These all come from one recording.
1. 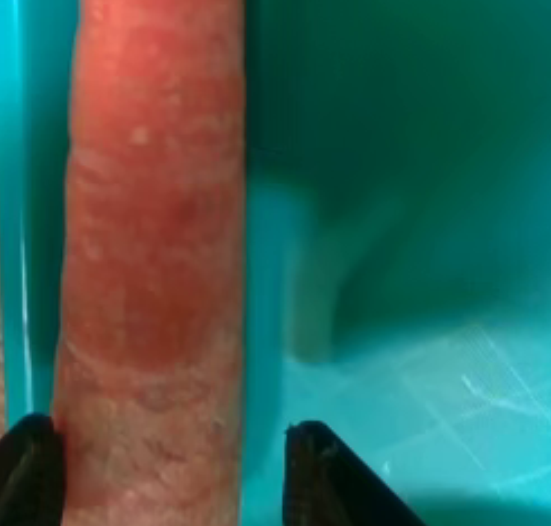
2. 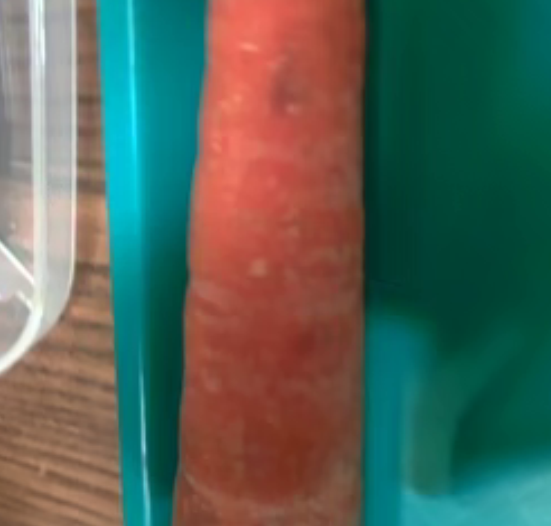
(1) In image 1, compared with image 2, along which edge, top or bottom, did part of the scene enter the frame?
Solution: bottom
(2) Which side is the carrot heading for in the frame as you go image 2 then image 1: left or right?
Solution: left
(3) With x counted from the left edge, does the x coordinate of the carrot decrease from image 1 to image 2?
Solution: no
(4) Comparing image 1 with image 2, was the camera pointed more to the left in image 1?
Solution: no
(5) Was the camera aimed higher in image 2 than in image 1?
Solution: yes
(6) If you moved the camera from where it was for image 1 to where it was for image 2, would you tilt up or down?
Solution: up
